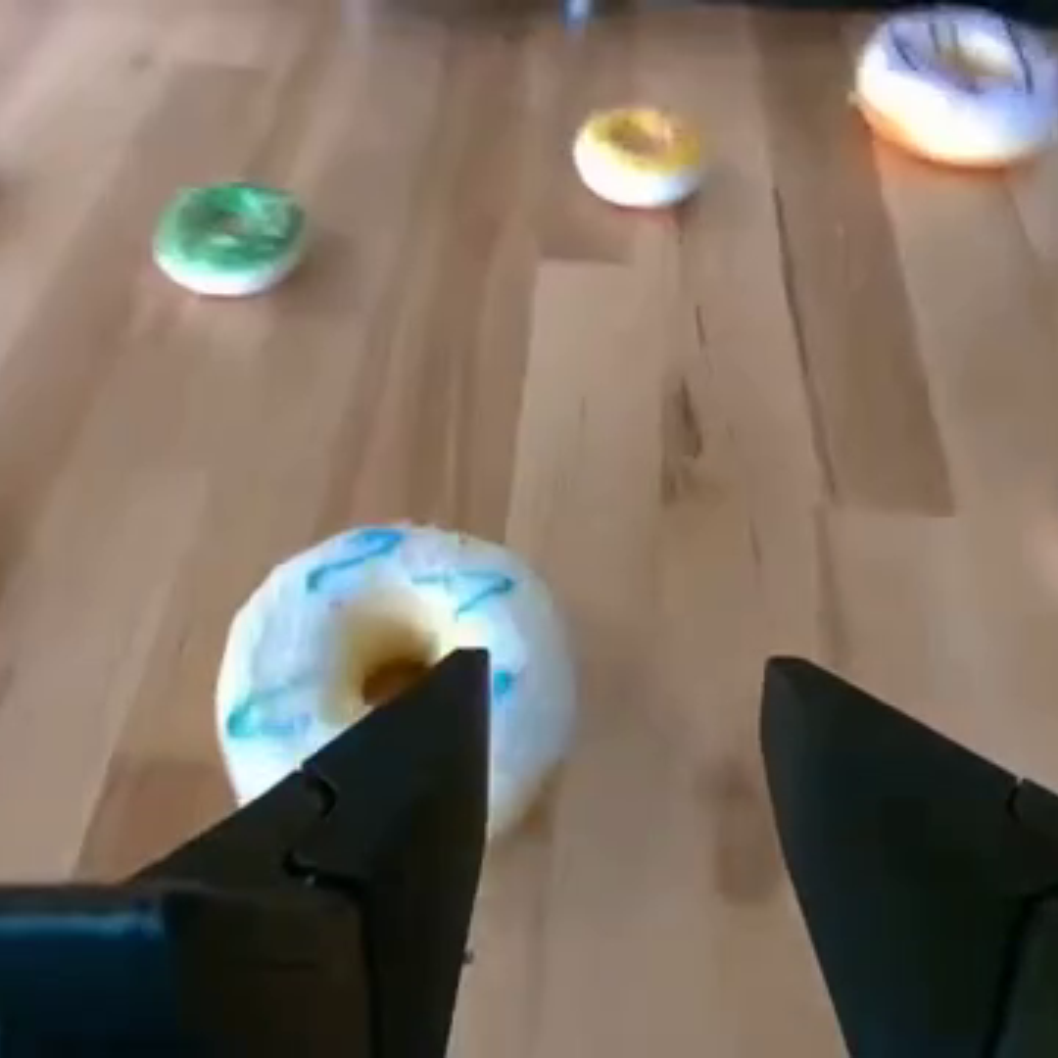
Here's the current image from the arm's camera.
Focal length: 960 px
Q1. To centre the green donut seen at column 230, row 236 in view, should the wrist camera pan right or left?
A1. left

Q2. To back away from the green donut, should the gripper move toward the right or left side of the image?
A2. right

